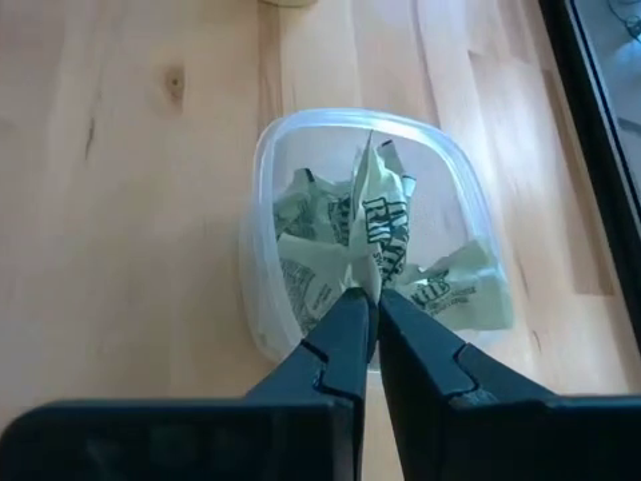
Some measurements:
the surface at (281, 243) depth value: 4.7 inches
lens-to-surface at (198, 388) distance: 5.8 inches
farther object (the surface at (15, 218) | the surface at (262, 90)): the surface at (262, 90)
